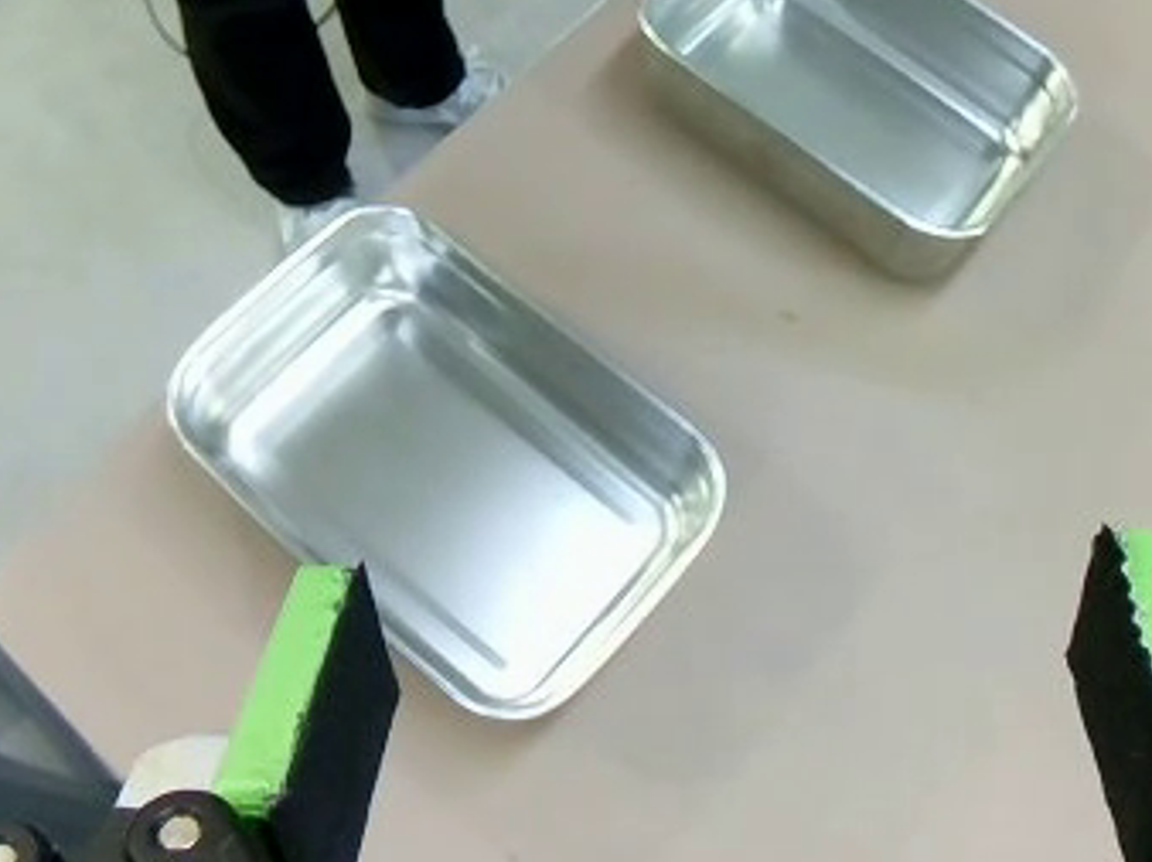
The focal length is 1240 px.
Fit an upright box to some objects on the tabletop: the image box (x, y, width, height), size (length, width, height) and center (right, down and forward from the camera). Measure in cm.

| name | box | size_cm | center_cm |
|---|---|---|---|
| metal tray | [167, 208, 559, 511] | [18.5, 12.5, 5.0] | [-4.9, 1.2, 46.3] |

